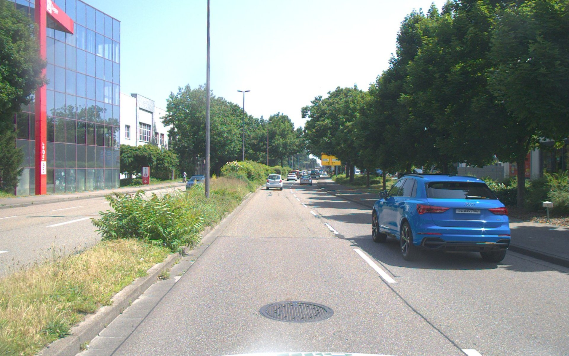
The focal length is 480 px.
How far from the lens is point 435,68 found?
747 inches

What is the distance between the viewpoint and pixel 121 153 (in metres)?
62.0

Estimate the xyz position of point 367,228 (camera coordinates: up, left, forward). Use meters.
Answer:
(-1.61, -2.49, 15.26)

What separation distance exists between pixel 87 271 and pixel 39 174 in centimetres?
3723

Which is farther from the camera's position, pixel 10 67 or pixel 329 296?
pixel 10 67

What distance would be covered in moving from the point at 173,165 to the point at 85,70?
2673 cm

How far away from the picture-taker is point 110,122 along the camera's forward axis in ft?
173

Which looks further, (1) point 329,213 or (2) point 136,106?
(2) point 136,106

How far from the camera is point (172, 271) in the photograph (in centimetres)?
768

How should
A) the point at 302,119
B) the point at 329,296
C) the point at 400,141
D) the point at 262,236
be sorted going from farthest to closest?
the point at 302,119, the point at 400,141, the point at 262,236, the point at 329,296

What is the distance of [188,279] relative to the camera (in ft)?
23.5

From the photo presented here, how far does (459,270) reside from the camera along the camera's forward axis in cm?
820

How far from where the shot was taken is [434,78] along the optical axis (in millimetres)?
19041

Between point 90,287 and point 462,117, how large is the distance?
16.4 metres

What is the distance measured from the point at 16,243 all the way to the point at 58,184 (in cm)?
3678

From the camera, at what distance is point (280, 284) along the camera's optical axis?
7.02m

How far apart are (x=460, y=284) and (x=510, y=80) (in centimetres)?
643

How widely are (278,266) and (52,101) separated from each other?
1658 inches

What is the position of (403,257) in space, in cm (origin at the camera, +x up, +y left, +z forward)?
(-156, -230, 957)

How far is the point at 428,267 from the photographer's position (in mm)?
7846

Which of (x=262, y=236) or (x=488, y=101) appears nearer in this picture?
(x=262, y=236)

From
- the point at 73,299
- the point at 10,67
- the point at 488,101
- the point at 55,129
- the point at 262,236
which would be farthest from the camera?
the point at 55,129

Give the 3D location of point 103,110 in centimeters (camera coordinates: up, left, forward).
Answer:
(663, 2002, 5162)
